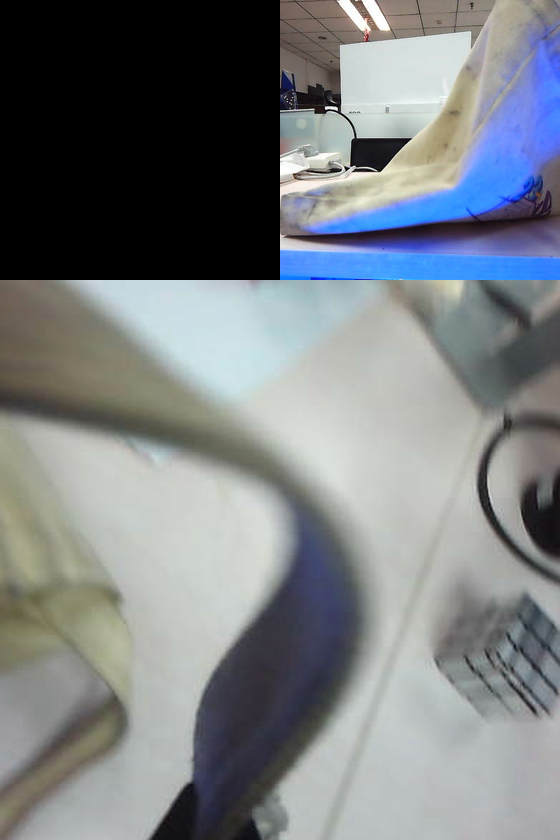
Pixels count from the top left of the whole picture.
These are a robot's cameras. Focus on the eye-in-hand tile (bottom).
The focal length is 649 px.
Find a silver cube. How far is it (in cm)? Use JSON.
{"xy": [507, 659], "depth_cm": 42.7}
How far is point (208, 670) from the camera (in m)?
0.386
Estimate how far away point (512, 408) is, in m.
0.591
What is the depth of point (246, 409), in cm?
44.7
